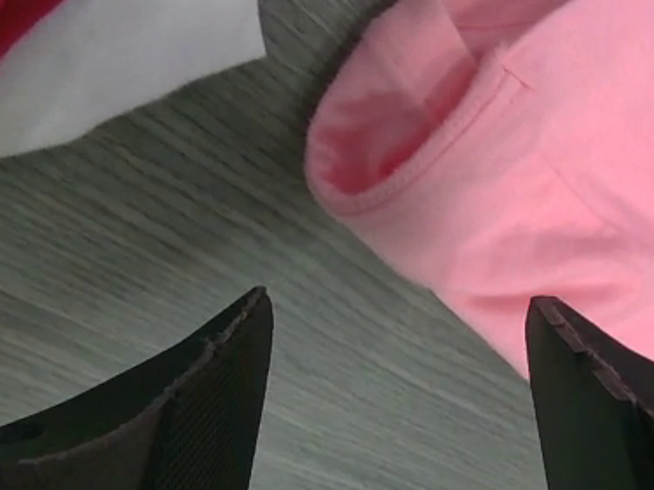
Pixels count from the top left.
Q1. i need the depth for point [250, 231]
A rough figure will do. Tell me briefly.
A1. Depth: 17 cm.

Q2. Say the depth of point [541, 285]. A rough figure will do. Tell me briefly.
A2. Roughly 20 cm from the viewpoint.

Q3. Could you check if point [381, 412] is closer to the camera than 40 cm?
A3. yes

